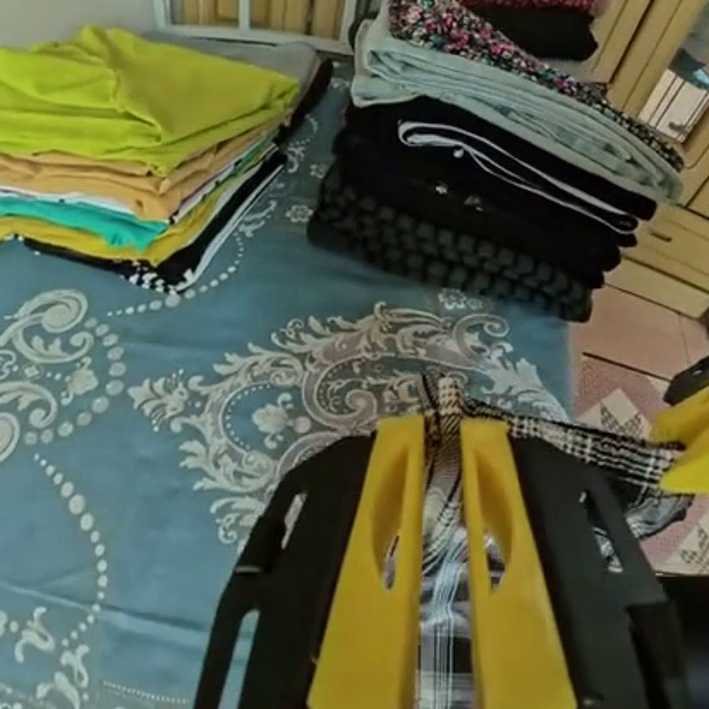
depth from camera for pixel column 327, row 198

886 millimetres.

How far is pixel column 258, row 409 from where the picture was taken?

756 millimetres.

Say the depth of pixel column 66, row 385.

742 millimetres.

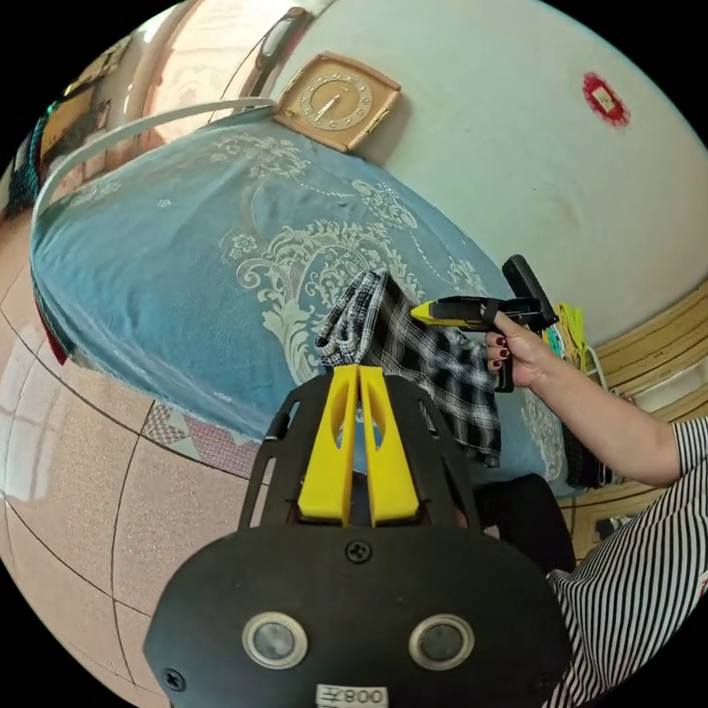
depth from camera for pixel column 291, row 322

436 millimetres.

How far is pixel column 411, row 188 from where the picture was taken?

1199 millimetres.

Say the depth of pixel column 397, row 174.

1144 millimetres.

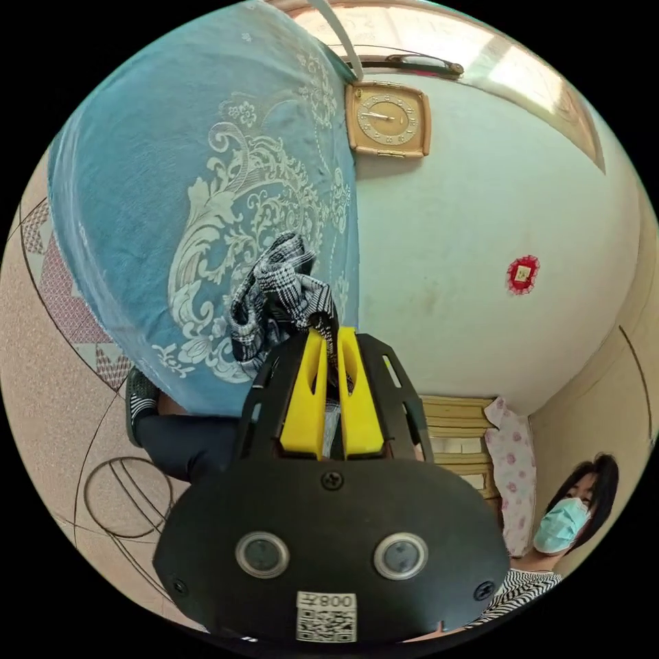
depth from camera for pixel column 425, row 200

1084 millimetres.

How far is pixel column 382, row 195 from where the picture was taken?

1124 millimetres.

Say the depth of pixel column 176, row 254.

175 millimetres.

